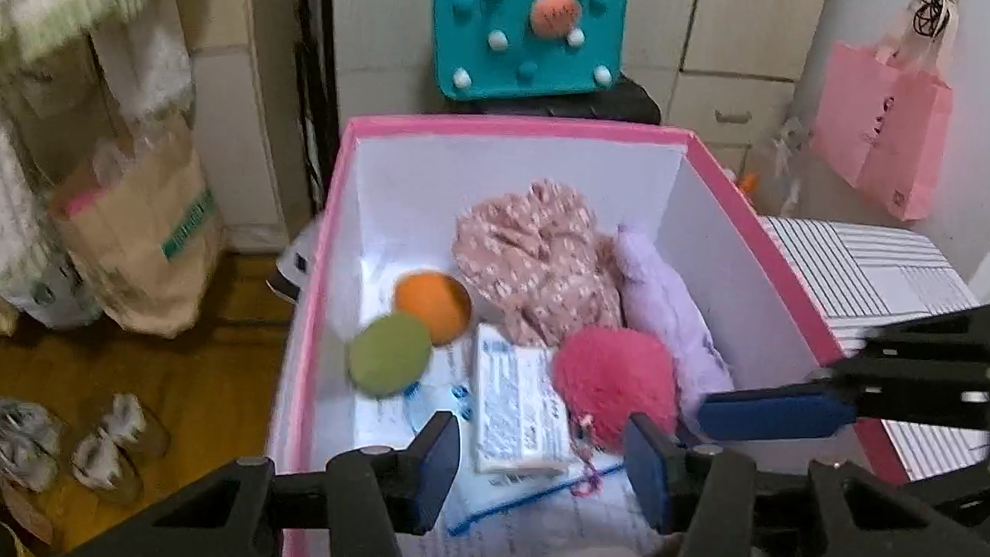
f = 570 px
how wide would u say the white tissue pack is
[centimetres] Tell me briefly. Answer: I'd estimate 3.7 cm.
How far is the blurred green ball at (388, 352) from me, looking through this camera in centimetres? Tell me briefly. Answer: Its depth is about 26.6 cm.
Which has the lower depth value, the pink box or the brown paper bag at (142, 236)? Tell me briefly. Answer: That's the pink box.
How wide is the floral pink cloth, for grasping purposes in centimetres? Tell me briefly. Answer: I'd put it at 7.3 cm.
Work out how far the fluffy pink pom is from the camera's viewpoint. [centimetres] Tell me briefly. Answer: Roughly 24.3 cm from the viewpoint.
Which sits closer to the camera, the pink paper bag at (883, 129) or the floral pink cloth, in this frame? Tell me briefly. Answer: It looks like the floral pink cloth is nearer.
